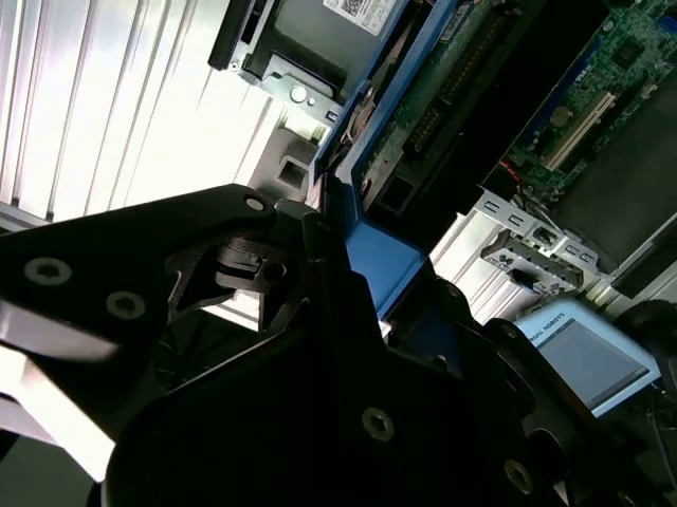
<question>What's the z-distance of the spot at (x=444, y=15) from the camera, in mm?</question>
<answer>137mm</answer>
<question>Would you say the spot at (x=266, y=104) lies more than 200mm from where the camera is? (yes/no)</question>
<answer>yes</answer>
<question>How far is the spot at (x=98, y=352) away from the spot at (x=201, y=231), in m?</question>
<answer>0.035m</answer>
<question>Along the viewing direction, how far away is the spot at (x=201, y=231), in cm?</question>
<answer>9.1cm</answer>
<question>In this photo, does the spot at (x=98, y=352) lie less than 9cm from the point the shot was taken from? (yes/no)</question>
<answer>yes</answer>
